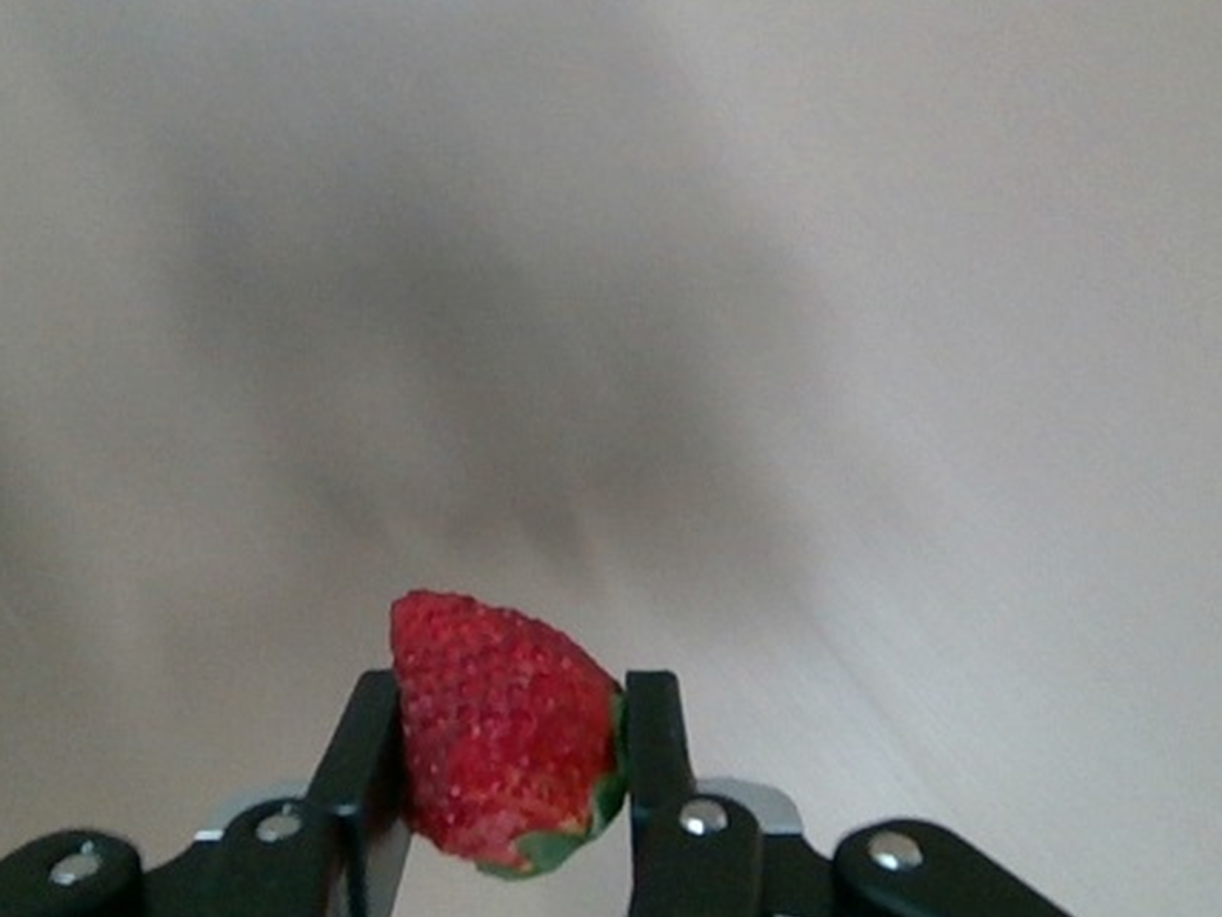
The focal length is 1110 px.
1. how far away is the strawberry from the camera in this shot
About 13.7 cm
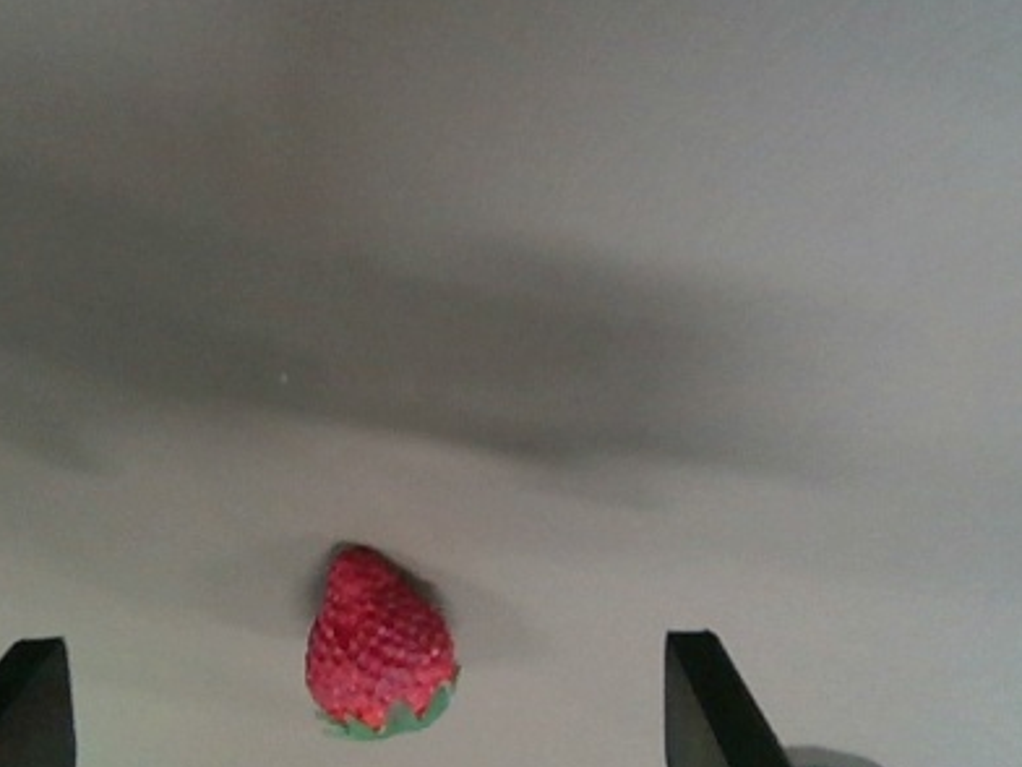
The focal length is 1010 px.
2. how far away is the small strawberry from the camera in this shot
About 20.1 cm
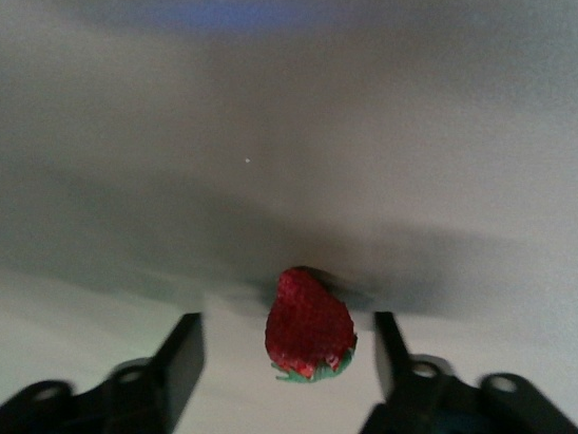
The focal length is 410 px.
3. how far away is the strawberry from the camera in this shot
About 14.1 cm
